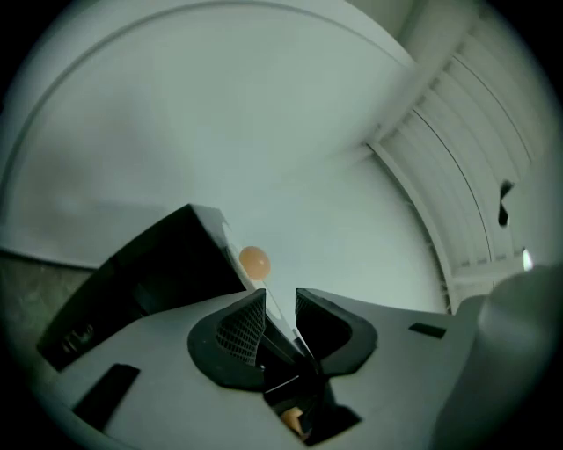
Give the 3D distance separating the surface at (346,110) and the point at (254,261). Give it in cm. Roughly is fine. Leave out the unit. 99
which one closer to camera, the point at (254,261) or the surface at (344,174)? point at (254,261)
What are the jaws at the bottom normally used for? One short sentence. They are used for gripping and picking up objects.
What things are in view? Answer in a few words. Gripper jaws, black box-like object, small orange round object, white slatted panel, large white curved surface
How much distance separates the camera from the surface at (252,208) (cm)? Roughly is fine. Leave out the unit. 91
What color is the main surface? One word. White
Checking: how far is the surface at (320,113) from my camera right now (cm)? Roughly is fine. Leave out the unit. 58
